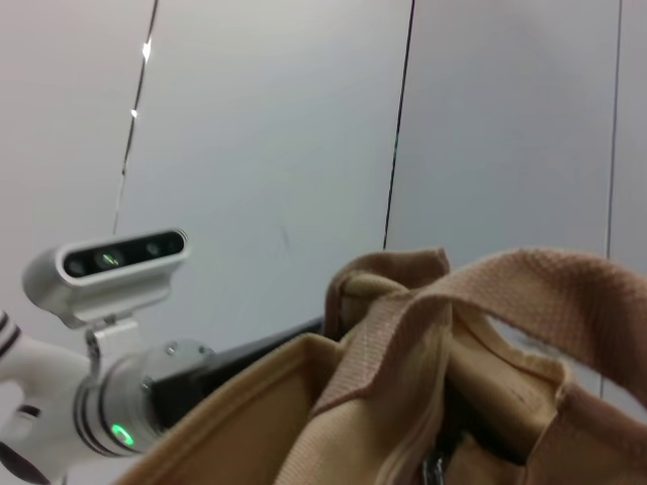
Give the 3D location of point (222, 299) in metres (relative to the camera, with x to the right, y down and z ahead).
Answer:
(-0.152, 0.079, 0.866)

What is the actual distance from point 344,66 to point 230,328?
44.3 cm

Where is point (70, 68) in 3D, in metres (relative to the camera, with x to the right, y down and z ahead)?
(-0.334, -0.226, 0.794)

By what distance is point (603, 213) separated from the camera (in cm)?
68.1

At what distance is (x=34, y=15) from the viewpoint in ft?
2.553

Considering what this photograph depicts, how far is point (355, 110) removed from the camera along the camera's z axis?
3.185 feet

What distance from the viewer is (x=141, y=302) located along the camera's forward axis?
1.229 ft

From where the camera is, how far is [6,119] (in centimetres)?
75.9

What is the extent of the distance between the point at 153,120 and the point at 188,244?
49.8 cm

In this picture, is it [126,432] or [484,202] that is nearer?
[126,432]

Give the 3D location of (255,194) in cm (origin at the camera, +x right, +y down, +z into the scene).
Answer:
(-11.0, -7.2, 89.3)

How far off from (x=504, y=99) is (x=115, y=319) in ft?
2.130

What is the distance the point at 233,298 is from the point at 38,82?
0.374 metres

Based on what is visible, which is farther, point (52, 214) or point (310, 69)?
point (310, 69)

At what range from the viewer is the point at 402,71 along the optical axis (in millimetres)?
1013

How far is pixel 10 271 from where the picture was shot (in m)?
0.754

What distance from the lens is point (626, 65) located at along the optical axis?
2.329 ft

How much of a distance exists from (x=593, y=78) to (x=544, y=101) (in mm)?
66

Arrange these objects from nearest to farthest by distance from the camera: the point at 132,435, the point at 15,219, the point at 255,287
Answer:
the point at 132,435 < the point at 15,219 < the point at 255,287

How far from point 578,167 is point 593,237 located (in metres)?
0.092

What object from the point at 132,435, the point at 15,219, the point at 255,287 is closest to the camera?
the point at 132,435

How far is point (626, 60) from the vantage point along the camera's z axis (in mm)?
712

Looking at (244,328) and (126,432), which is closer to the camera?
(126,432)
